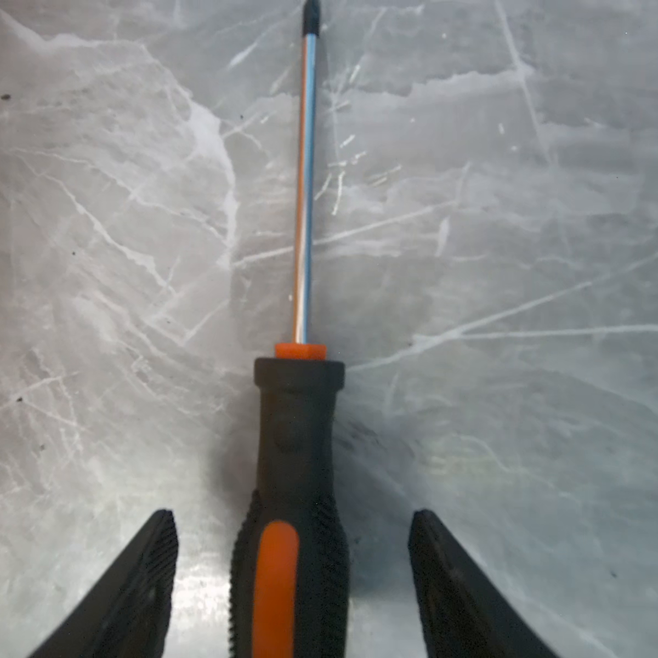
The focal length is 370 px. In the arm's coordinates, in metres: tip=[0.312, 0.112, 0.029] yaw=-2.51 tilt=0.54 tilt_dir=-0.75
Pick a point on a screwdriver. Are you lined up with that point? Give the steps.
Screwdriver: pixel (291, 549)
Spot straight below the gripper: (297, 531)
Error right in the image ≈ -0.001 m
Error up in the image ≈ -0.002 m
Image right, in the arm's axes = (cos(yaw), sin(yaw)) = (cos(-2.51), sin(-2.51)) = (-0.807, -0.590)
Image up, in the arm's axes = (-sin(yaw), cos(yaw)) = (0.590, -0.807)
Move = error right × image right + error up × image up = -0.001 × (-0.807, -0.590) + (-0.002) × (0.590, -0.807) = (0.000, 0.002) m
New position = tip + move = (0.312, 0.112) + (0.000, 0.002) = (0.312, 0.114) m
Distance to move = √(0.000² + 0.002²) = 0.002 m
Lined up (within 0.02 m)? 0.002 < 0.02, so yes
